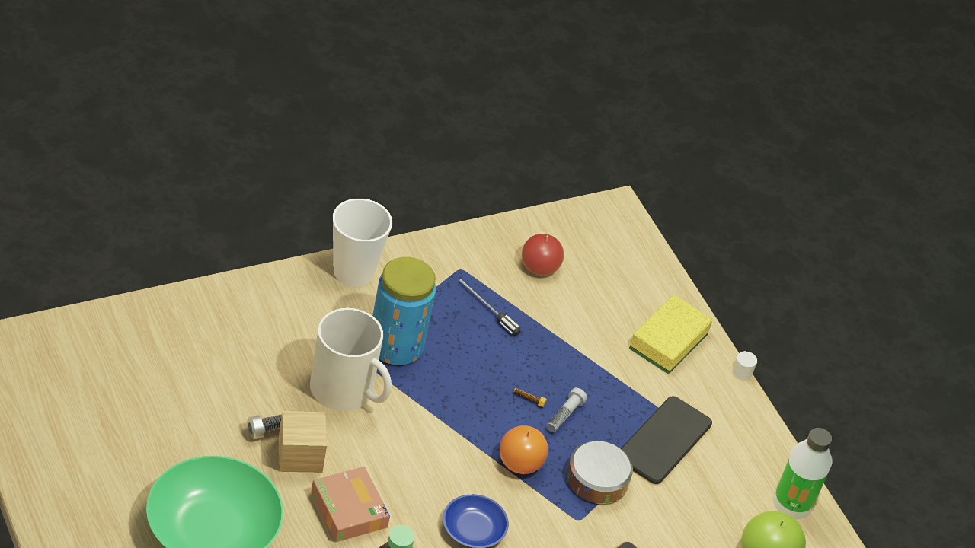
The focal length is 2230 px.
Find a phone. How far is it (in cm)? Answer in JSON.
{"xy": [666, 438], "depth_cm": 303.7}
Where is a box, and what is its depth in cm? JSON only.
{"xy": [350, 504], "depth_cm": 285.5}
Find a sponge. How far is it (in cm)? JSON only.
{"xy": [670, 334], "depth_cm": 313.8}
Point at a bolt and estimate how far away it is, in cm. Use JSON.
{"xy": [531, 397], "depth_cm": 305.0}
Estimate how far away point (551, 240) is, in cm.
319.7
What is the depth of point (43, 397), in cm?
292.9
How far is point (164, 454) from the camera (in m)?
2.896
